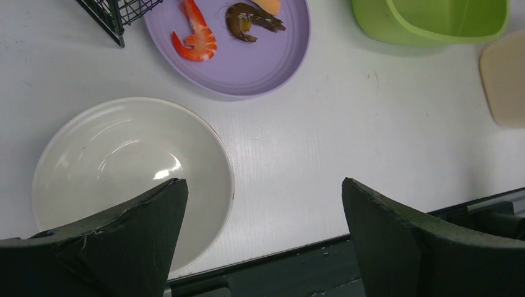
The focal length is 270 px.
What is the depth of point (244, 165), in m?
0.334
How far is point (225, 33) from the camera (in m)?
0.322
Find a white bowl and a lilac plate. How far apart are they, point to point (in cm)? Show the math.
White bowl: at (137, 142), depth ≈ 25.9 cm
Lilac plate: at (250, 68), depth ≈ 33.3 cm
Gap in the image plane ≈ 14.1 cm
Depth gap = 33.3 − 25.9 = 7.4 cm
Straight-line distance = √(gap in the image plane² + depth gap²) = √(14.1² + 7.4²) = 15.9 cm
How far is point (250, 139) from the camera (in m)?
0.337
